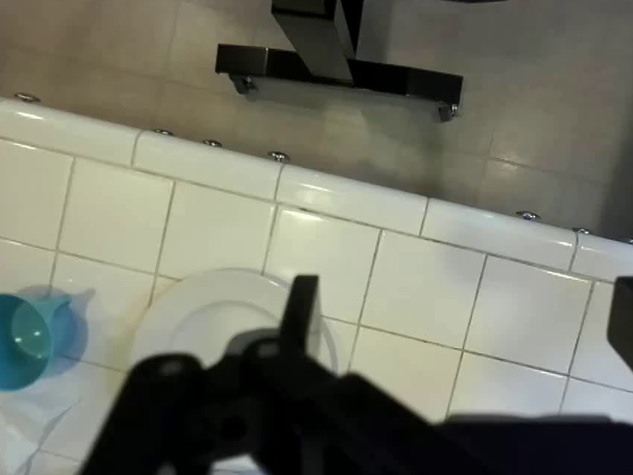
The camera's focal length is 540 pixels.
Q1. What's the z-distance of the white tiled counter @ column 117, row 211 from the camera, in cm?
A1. Approximately 60.0 centimetres.

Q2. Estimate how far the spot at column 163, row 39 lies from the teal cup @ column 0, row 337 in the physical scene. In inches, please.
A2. Approximately 46.2 inches.

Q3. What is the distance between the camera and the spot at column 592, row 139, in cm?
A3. Approximately 139.4 centimetres.

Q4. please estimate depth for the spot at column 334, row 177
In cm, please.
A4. Approximately 57.0 centimetres.

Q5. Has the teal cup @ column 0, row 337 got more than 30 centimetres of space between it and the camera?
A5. Yes.

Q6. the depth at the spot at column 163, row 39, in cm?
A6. Approximately 156.8 centimetres.

